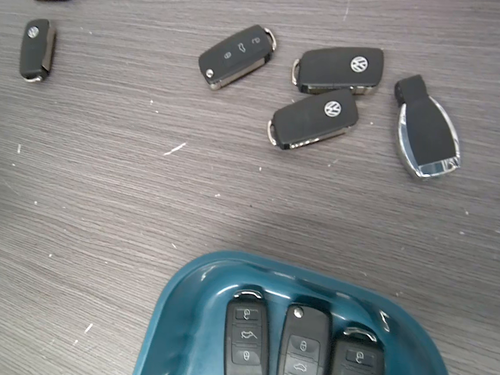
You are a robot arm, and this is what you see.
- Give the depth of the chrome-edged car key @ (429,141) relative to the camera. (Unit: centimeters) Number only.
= 21.1
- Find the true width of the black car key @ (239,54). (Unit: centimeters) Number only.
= 3.6
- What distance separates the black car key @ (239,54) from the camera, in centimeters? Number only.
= 26.0
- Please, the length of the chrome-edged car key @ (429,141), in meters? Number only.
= 0.074
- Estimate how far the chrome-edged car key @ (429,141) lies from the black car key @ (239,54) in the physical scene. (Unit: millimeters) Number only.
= 166
